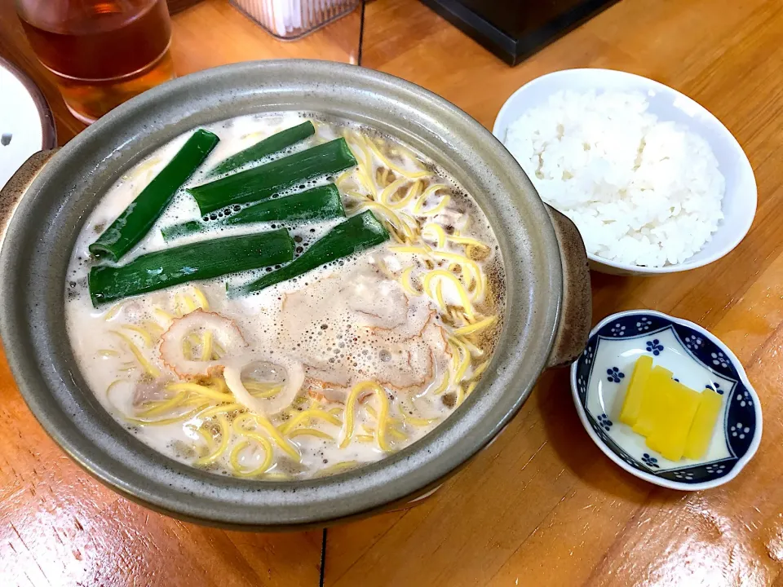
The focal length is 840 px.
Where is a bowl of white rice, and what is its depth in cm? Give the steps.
Pixel: (632, 169)
Endpoints: (512, 96), (742, 236)
Span in the image = √((742 − 512)² + (236 − 96)²) = 269 px
Physical span ≈ 13.2 cm
Distance from the camera = focal length × physical span ÷ span in the image = 840 × 13.2 ÷ 269 = 41.2 cm
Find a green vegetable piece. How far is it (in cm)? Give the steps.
Pixel: (189, 265)
Endpoints: (90, 286), (292, 242)
Span in the image = √((292 − 90)² + (286 − 242)²) = 207 px
Physical span ≈ 7.5 cm
Distance from the camera = focal length × physical span ÷ span in the image = 840 × 7.5 ÷ 207 = 30.4 cm
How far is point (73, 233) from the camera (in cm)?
30.0
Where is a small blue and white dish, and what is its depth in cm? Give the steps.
Pixel: (687, 368)
Endpoints: (589, 339), (749, 460)
Span in the image = √((749 − 589)² + (460 − 339)²) = 201 px
Physical span ≈ 8.6 cm
Distance from the camera = focal length × physical span ÷ span in the image = 840 × 8.6 ÷ 201 = 35.9 cm
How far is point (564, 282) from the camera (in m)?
0.287
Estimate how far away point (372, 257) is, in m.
0.315
